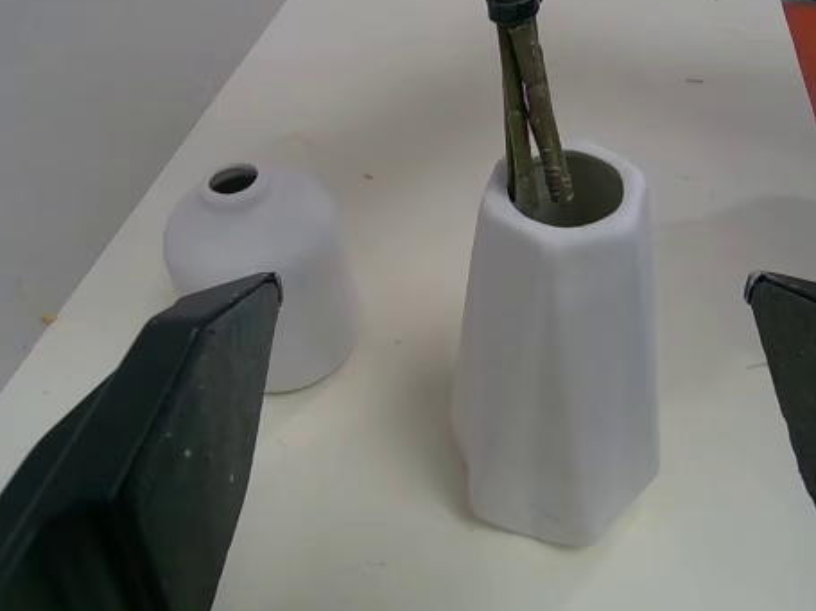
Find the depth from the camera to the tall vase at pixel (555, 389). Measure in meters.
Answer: 0.20m
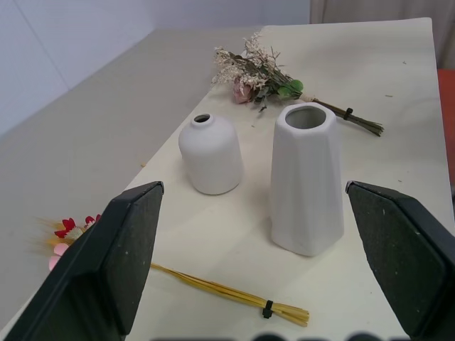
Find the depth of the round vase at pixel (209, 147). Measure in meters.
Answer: 0.28m
